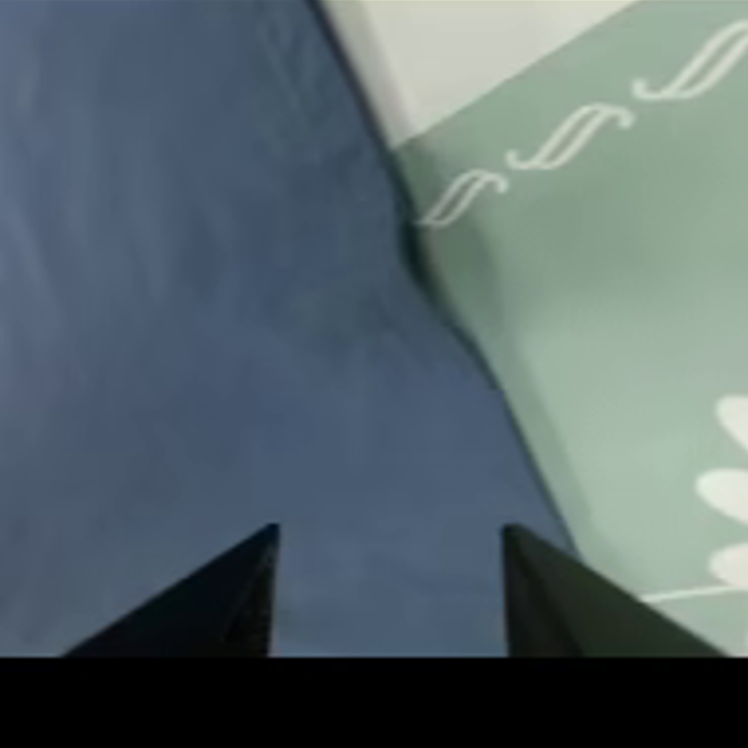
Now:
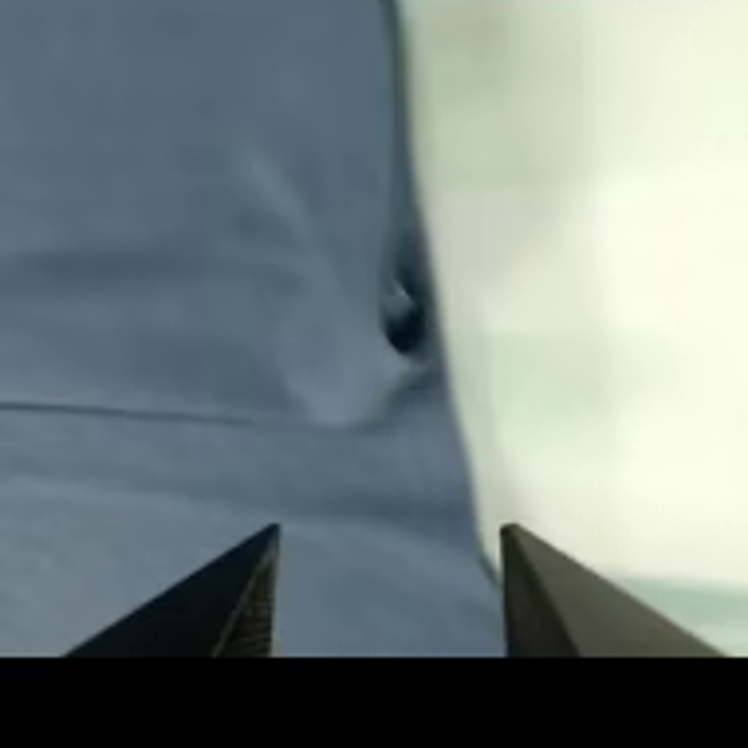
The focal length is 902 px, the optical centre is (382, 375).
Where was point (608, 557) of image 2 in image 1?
[515, 62]
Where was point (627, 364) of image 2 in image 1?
out of view
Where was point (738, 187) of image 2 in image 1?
out of view
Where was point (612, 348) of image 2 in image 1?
out of view
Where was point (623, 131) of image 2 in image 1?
out of view
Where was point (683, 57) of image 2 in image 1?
out of view
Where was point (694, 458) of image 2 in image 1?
out of view
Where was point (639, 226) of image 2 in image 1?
out of view
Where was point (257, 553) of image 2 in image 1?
on the gripper
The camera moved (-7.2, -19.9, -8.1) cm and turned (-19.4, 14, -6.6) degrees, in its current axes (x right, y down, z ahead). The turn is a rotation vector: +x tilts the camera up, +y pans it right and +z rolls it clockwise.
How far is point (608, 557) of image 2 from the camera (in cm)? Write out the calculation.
Same point in image 1: (515, 62)
Lens distortion: small
Without the rotation = (515, 62) rotated by (19.4, -14, 6.6) degrees = (358, -328)
Parallax in y = -328 - 557 = -885 px
Pixels from centre = -328 - 375 = -703 px
Depth = (focal length * move down - pixels from centre * move ahead) / parallax = (902 * (-19.9) - (-703) * (-8.1)) / (-885) = (-17949.8 - 5694.3) / (-885) = -23644.1 / (-885) = 26.7 cm
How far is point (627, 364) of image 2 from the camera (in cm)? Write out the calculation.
Same point in image 1: out of view, so can't triangulate
Estimated depth ~ 23.2 cm
